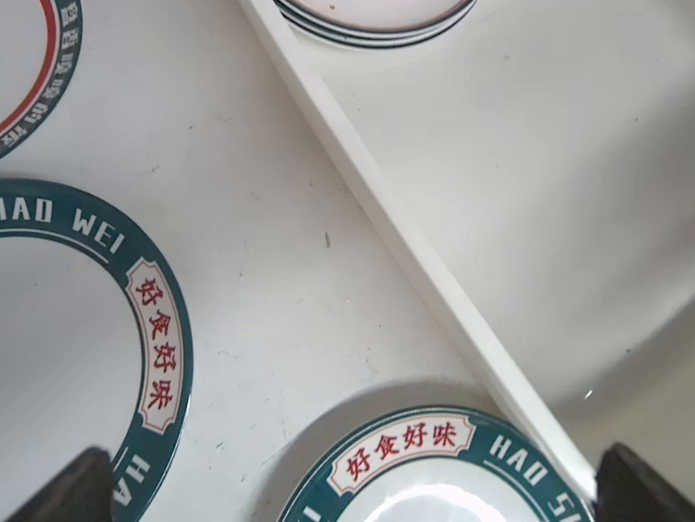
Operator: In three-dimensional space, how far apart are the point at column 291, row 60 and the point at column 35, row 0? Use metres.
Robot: 0.183
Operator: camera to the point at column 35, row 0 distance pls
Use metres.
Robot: 0.275
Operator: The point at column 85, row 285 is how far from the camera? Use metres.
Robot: 0.260
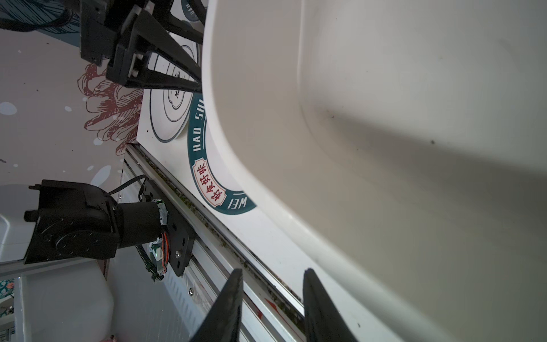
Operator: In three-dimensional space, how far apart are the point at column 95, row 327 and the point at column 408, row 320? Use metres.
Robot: 0.705
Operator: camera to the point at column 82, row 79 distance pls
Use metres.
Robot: 0.436
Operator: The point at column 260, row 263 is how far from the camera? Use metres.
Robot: 0.198
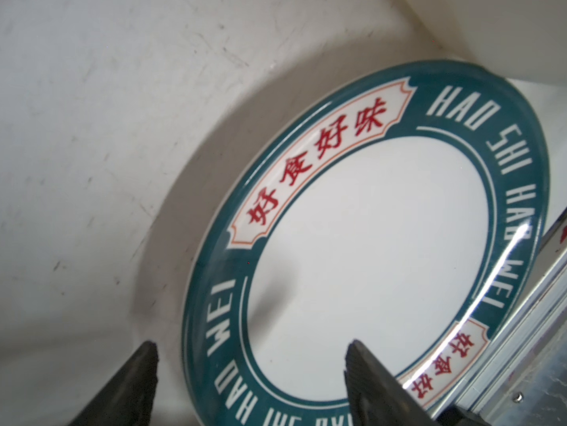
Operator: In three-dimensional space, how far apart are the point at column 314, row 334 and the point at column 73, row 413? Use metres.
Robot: 0.104
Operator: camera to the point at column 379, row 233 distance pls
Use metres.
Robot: 0.126
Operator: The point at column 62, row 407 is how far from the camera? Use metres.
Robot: 0.095
